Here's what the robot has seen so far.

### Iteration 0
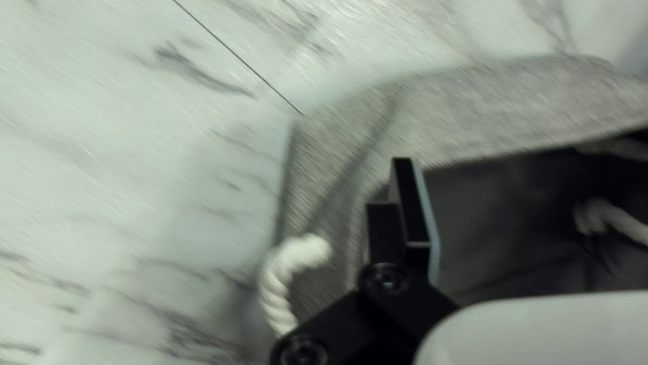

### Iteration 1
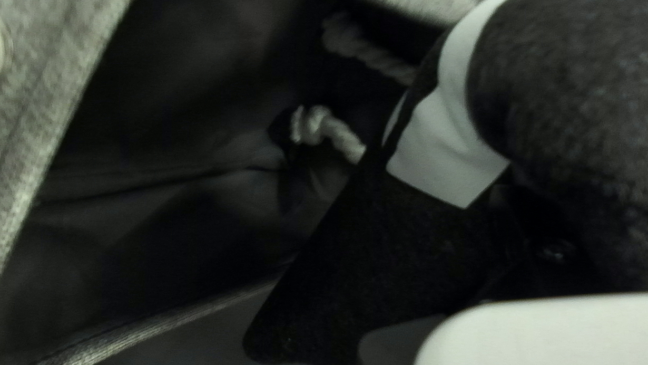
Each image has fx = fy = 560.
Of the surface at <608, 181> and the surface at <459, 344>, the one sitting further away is the surface at <608, 181>.
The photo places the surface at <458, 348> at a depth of 7.3 cm.
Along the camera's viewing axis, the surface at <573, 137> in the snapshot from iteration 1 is 10.5 cm out.
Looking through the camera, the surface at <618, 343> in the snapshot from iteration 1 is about 7.0 cm away.
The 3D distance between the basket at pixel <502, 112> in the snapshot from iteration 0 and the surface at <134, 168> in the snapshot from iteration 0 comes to 23.8 cm.
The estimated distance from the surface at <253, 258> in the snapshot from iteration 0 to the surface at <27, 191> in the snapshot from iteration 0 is 16.0 cm.
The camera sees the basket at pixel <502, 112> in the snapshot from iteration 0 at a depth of 34.0 cm.
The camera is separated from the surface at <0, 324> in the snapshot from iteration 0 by 37.8 cm.
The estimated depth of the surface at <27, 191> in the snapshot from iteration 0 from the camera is 35.0 cm.
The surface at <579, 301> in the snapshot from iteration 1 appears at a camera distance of 7.7 cm.
